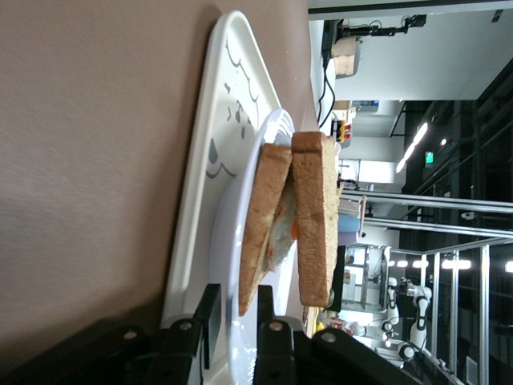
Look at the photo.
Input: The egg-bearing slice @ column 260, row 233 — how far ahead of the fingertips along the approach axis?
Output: About 0.9 in.
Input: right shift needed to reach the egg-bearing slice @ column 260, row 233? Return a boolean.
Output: True
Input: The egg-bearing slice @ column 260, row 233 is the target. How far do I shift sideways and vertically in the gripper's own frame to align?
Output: Right 0.4 in; up 1.5 in.
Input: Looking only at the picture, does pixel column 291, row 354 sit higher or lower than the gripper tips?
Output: Lower.
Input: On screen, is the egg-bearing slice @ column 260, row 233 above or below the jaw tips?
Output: Above.
